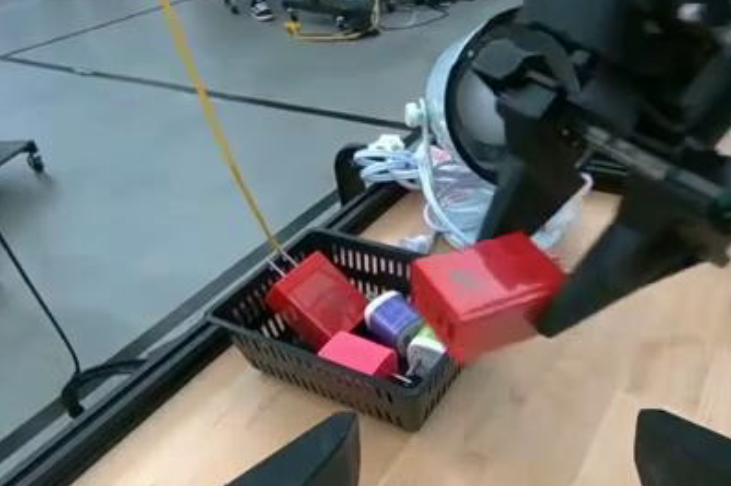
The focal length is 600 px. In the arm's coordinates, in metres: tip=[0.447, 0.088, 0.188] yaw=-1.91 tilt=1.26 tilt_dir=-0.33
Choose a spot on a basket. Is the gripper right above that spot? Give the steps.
Basket: at (328, 339)
Where the gripper would land: below the image
Offset right in the image ≈ -0.086 m
Offset up in the image ≈ 0.224 m
Image right, in the arm's axes = (cos(yaw), sin(yaw)) = (cos(-1.91), sin(-1.91)) = (-0.333, -0.943)
Image up, in the arm's axes = (-sin(yaw), cos(yaw)) = (0.943, -0.333)
Move = offset right × image right + offset up × image up = -0.086 × (-0.333, -0.943) + 0.224 × (0.943, -0.333) = (0.240, 0.007) m
Target = tip + move = (0.447, 0.088) + (0.240, 0.007) = (0.687, 0.095) m
Distance to move = √(0.240² + 0.007²) = 0.240 m
Lined up (within 0.02 m)? 0.240 ≥ 0.02, so no
